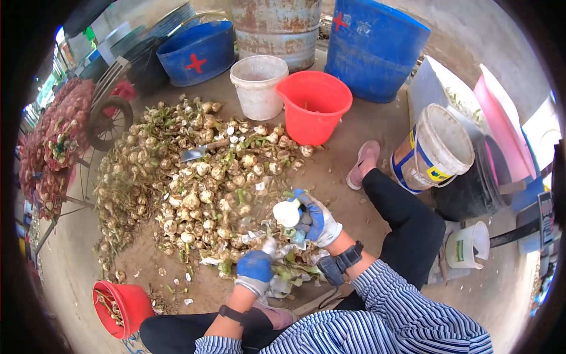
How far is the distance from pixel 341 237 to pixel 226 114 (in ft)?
2.814

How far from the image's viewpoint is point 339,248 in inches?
13.67

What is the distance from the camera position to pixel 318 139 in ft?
2.431

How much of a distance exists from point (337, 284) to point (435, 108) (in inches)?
31.23

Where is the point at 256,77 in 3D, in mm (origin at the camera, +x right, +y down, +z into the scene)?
(-184, -573, 833)

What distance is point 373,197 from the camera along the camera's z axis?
60.5 centimetres

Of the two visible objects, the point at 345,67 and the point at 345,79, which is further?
the point at 345,79

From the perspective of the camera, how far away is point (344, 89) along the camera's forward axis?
0.643m

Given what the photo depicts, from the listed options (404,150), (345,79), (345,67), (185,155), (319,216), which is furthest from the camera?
(345,79)

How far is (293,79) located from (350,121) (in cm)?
40.2

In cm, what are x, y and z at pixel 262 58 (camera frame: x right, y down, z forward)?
(-13.7, -62.0, 72.9)

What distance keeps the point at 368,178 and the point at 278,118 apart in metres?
0.528

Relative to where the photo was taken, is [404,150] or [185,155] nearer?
[404,150]

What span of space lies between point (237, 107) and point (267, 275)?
0.863 meters

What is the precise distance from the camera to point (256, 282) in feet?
1.104

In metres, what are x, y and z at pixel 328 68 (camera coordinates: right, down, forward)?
(0.256, -0.782, 1.014)

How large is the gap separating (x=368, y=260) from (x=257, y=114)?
769 millimetres

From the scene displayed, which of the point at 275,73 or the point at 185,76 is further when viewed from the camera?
the point at 185,76

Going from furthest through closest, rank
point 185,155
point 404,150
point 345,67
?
point 345,67, point 185,155, point 404,150

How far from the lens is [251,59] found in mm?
727

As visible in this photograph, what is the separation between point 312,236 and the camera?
1.243 ft

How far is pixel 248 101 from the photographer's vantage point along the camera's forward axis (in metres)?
0.745

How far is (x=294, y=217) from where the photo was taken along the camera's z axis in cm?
35.6
